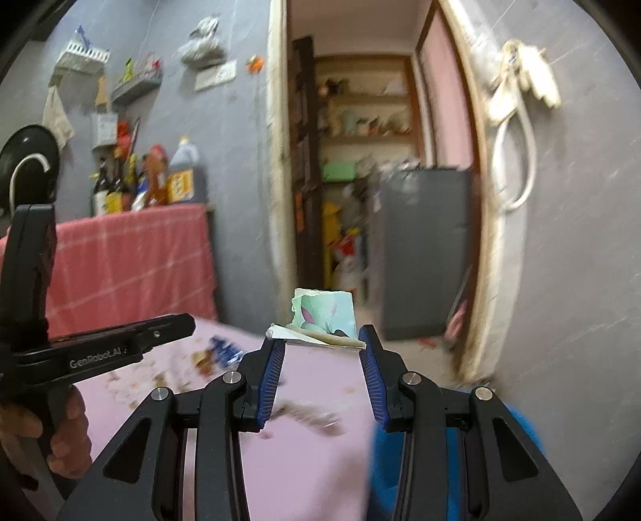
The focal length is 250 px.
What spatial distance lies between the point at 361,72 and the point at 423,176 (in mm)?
1475

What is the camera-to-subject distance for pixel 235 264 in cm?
80.0

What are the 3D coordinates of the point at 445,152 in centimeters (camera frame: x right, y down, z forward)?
(84.9, -76.8, 135.5)

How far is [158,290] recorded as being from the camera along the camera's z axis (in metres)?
0.503

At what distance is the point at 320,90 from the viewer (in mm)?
1674

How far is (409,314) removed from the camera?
3.759ft

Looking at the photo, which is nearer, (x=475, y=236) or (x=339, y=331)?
(x=339, y=331)

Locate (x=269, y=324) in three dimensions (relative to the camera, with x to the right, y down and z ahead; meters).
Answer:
(-0.170, 0.199, 0.841)

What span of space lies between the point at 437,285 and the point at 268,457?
1100 millimetres

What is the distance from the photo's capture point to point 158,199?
2.131ft

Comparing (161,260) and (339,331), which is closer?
(339,331)

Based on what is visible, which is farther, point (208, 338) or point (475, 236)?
point (475, 236)

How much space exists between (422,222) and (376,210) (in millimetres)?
249

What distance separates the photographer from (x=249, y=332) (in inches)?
33.79

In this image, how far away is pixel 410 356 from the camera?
3.441 feet

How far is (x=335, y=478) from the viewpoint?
0.171 m

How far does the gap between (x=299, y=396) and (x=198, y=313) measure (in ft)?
1.644
